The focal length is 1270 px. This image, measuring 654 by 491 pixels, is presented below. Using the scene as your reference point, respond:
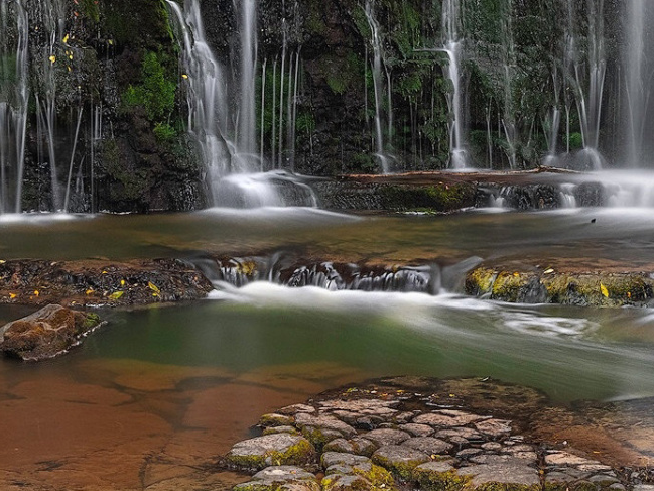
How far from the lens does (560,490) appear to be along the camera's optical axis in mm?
4651

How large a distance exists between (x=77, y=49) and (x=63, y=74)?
10.7 inches

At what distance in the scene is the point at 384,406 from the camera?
5.92 metres

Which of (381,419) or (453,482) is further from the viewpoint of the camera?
(381,419)

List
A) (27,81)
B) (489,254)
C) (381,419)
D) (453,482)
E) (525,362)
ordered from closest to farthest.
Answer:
(453,482), (381,419), (525,362), (489,254), (27,81)

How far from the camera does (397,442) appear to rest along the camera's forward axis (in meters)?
5.35

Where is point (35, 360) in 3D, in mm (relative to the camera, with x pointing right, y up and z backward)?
(-1560, -620, -7277)

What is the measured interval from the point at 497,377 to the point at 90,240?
17.7 ft

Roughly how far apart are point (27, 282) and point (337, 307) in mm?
2232

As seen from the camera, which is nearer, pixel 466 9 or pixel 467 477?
pixel 467 477

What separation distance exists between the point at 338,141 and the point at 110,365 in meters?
7.70

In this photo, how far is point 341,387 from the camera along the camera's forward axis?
638cm

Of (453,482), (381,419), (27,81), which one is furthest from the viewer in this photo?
(27,81)

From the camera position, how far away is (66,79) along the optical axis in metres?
13.0

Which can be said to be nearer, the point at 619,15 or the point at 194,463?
the point at 194,463

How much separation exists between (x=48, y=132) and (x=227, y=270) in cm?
410

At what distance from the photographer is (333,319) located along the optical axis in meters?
8.30

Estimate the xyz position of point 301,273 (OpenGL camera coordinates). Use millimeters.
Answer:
(-170, -204, -9466)

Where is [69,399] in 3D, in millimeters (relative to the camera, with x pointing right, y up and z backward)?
(-1207, -731, -6348)

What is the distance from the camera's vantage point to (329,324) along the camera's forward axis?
815 centimetres

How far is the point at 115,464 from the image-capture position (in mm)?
5273

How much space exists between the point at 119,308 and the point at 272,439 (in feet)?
11.7

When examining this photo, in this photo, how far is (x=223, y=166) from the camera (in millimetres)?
13681
